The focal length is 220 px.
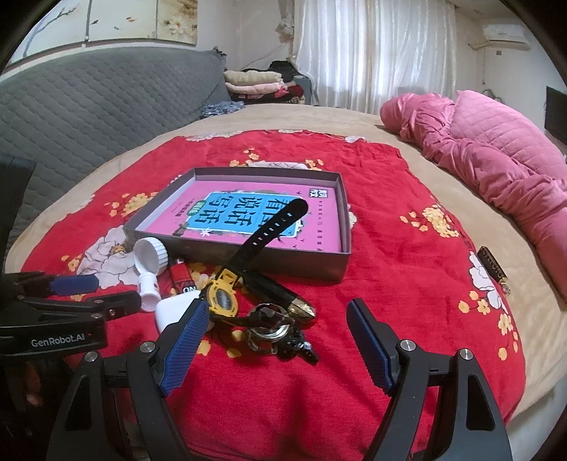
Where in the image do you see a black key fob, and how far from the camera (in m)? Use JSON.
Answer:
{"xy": [274, 288], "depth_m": 0.209}

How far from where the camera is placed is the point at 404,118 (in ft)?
2.43

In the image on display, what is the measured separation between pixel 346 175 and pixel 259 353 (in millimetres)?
397

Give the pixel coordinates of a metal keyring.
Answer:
(269, 327)

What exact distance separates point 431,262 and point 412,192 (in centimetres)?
22.3

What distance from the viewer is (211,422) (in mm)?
121

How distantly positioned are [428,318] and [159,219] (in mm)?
399

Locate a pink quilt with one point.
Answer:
[495, 167]

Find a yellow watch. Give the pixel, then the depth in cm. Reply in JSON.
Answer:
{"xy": [221, 296], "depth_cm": 19.9}

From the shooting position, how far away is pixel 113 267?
23.9cm

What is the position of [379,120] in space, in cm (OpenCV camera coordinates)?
(67.7, -83.3, 120.6)

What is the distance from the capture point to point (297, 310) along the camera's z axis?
193mm

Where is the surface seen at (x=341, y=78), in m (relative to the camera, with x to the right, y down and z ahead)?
(0.772, -2.040, 2.057)

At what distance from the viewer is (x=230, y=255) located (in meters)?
0.24

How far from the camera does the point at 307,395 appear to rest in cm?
14.3

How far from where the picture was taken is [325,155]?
53.9 cm

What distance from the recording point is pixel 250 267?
241mm

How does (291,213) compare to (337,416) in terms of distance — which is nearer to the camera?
(337,416)

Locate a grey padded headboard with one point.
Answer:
[88,106]

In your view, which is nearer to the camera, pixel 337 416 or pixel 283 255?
pixel 337 416

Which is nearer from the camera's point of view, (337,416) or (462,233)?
(337,416)

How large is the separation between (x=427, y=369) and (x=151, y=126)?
1.24 m
